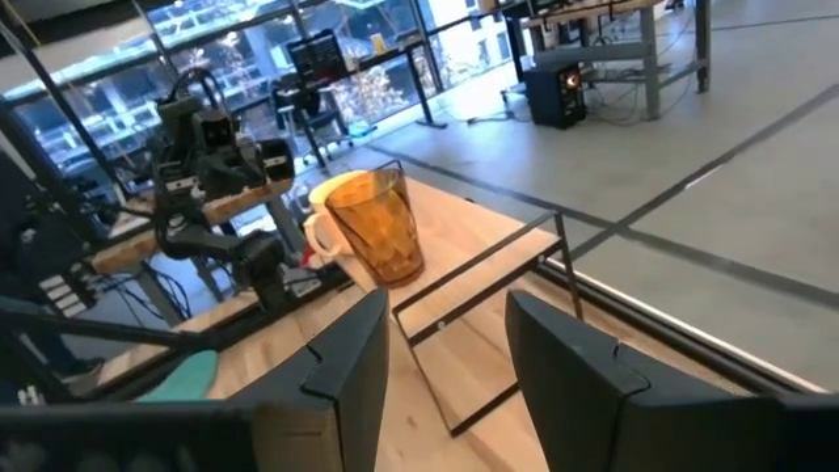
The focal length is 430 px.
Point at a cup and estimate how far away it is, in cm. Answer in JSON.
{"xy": [369, 203], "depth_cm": 42.8}
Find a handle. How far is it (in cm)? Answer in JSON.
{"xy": [328, 253], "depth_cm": 54.4}
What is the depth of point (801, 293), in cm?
150.7
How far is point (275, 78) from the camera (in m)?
4.24
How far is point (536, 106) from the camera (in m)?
3.82
